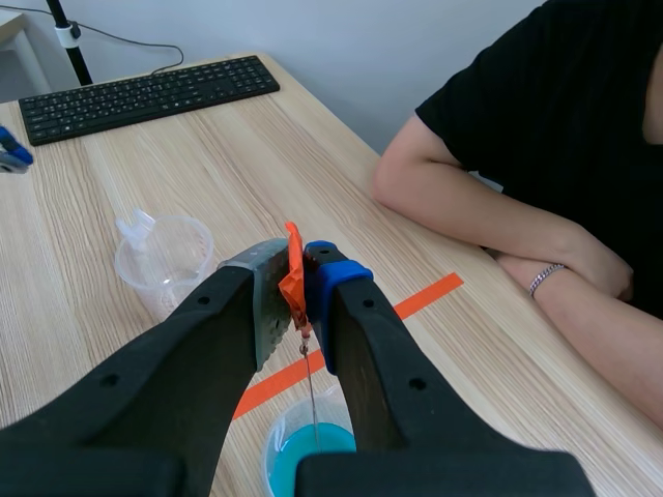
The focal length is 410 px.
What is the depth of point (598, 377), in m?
0.441
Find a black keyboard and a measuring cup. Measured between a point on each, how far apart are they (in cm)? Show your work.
Black keyboard: pixel (67, 114), depth ≈ 64.3 cm
Measuring cup: pixel (164, 253), depth ≈ 45.0 cm
Offset in the image plane ≈ 32.6 cm
Depth offset = 64.3 - 45.0 = 19.3 cm
Distance = √(offset in the image plane² + depth offset²) = √(32.6² + 19.3²) = 37.9 cm
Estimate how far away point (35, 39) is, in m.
0.906
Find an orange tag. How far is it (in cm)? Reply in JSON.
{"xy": [291, 287], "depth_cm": 11.1}
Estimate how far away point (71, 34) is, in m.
0.701
